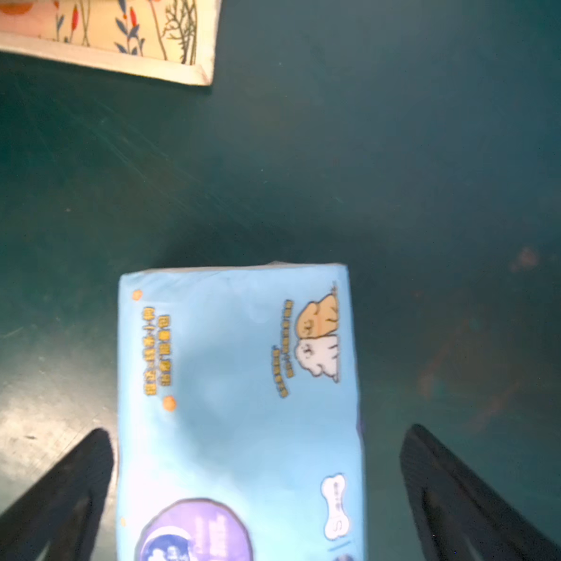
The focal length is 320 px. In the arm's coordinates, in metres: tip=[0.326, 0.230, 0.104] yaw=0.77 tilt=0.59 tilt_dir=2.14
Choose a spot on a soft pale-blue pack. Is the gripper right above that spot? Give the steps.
Soft pale-blue pack: at (238, 393)
Spot straight below the gripper: (242, 428)
Gap right in the picture ≈ -0.002 m
Gap up in the picture ≈ 0.011 m
Picture right, in the arm's axes = (cos(yaw), sin(yaw)) = (cos(0.77), sin(0.77)) = (0.718, 0.696)
Picture up, in the arm's axes = (-sin(yaw), cos(yaw)) = (-0.696, 0.718)
Move = gap right * picture right + gap up * picture up = -0.002 * (0.718, 0.696) + 0.011 * (-0.696, 0.718) = (-0.009, 0.007) m
Goal = tip + move = (0.326, 0.230) + (-0.009, 0.007) = (0.317, 0.237) m
Distance to move = sqrt((-0.009)^2 + 0.007^2) = 0.011 m
Lined up (within 0.02 m)? 0.011 < 0.02, so yes
